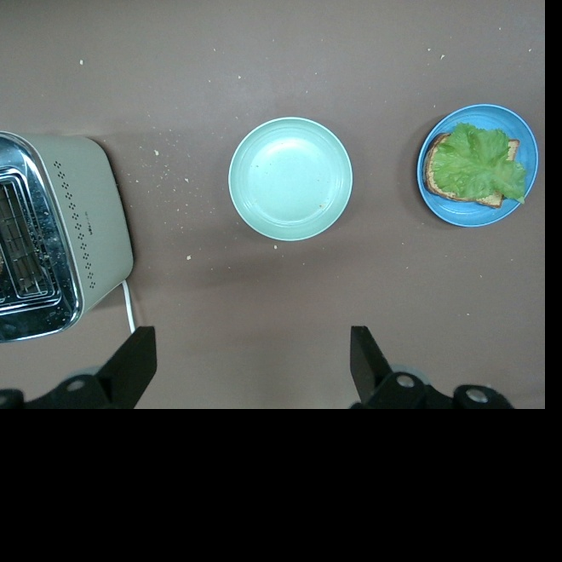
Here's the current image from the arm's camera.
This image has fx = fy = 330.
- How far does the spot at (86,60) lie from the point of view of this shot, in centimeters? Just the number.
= 51.2
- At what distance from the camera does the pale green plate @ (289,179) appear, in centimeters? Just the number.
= 54.6
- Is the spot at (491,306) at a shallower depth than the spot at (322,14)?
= no
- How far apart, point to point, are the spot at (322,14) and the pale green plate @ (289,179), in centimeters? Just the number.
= 26.1
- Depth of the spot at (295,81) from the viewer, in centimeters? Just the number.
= 52.3
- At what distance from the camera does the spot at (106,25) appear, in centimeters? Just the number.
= 50.4
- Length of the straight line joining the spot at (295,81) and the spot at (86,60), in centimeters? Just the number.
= 32.9
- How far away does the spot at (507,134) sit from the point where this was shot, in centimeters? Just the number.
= 53.8
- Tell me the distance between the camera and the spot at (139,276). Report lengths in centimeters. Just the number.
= 57.6
